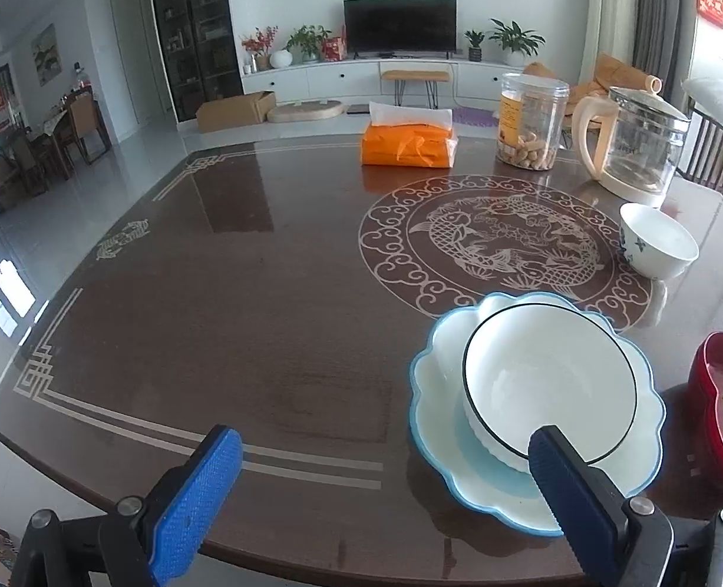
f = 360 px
Prompt: need distance the black-rimmed white bowl @ (549, 382) to the point at (139, 71)
Tell me briefly.
Response: Around 489.1 cm, point to point.

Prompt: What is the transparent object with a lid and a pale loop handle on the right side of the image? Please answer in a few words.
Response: A clear pitcher

Prompt: What depth does the camera see the blue-edged scalloped plate @ (437, 394) at? Tell me briefly.
Response: 20.6 cm.

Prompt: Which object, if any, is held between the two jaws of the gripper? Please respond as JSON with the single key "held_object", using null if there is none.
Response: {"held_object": null}

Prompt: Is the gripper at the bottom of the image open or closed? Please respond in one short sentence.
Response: The gripper is open.

Prompt: From the camera, how far is the glossy dark wooden table @ (260, 323)? Tell me briefly.
Response: About 32.9 cm from the camera.

Prompt: Distance from camera: which is greater, the pale fish medallion @ (496, 241) or the black-rimmed white bowl @ (549, 382)? Answer in a sentence.
Response: The more distant is the pale fish medallion.

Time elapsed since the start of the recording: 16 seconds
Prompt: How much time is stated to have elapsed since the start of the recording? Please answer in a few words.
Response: 16 seconds

